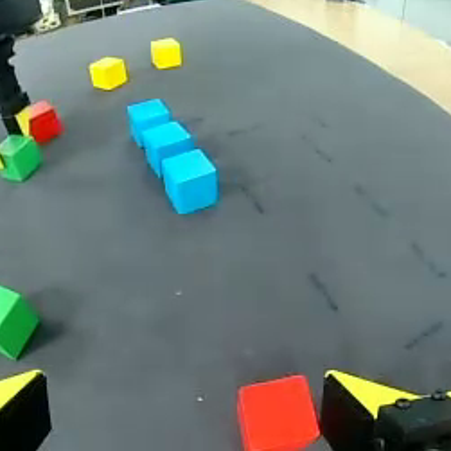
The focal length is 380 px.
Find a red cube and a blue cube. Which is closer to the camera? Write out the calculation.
Red cube: pixel (277, 408), depth ≈ 14.8 cm
Blue cube: pixel (189, 175), depth ≈ 25.1 cm
Compare the depths: 14.8 < 25.1
Answer: red cube
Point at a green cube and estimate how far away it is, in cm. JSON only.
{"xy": [0, 318], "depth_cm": 18.5}
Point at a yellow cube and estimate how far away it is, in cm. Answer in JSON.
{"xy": [108, 72], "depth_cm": 40.0}
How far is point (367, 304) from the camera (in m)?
0.211
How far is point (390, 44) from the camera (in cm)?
243.6
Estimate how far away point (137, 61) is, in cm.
46.8
